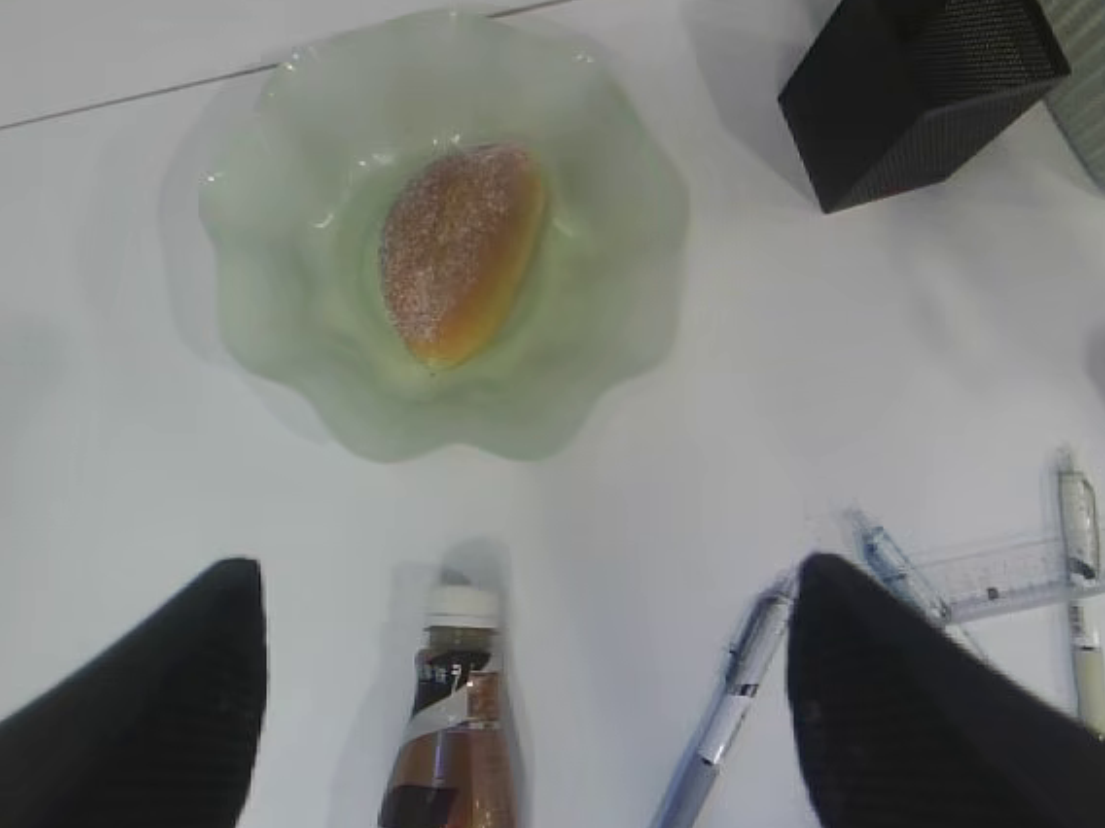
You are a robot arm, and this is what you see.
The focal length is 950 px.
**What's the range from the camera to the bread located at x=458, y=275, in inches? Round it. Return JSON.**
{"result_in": 16}

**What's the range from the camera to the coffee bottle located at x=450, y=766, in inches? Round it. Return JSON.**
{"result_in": 15}

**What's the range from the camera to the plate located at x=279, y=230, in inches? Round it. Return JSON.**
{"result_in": 18}

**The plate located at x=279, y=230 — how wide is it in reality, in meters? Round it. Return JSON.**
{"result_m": 0.21}

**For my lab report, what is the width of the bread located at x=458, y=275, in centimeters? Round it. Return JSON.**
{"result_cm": 7}

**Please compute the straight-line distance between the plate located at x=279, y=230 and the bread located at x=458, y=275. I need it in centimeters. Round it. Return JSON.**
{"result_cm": 10}

